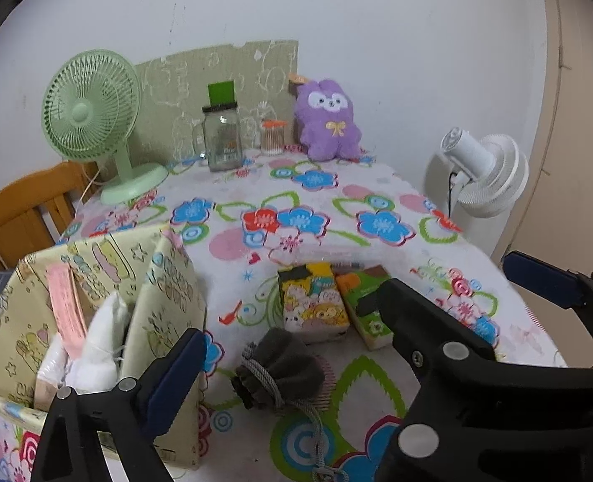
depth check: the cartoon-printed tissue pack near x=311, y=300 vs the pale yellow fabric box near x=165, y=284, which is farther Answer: the cartoon-printed tissue pack
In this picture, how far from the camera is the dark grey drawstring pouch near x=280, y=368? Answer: 151 millimetres
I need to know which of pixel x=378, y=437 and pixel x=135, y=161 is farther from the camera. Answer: pixel x=135, y=161
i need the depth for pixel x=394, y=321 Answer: 87 millimetres
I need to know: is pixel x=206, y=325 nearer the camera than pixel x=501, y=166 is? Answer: yes
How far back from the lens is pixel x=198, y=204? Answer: 399 millimetres
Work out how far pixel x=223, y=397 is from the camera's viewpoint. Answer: 164 millimetres
